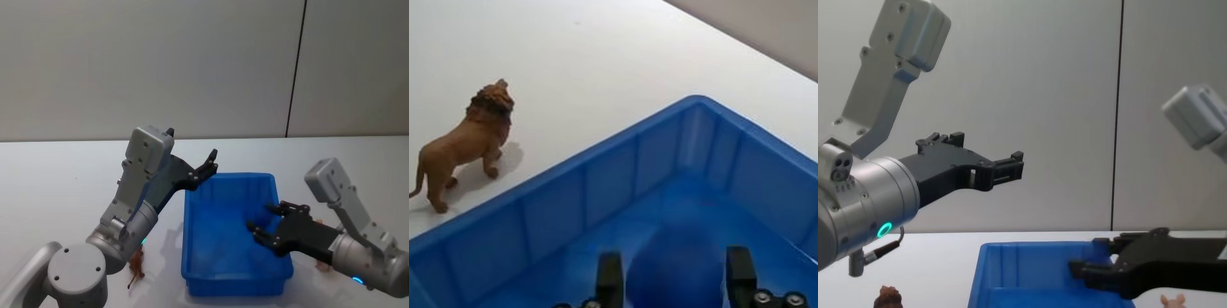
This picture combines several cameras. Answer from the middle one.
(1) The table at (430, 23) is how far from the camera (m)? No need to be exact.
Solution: About 0.56 m.
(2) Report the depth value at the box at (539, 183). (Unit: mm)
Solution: About 280 mm.
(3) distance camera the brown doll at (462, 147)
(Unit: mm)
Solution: About 344 mm.
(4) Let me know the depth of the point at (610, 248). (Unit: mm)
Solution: About 329 mm.
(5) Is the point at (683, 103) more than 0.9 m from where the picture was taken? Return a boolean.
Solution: False
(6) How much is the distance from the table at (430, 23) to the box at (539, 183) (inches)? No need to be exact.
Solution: About 14 in.
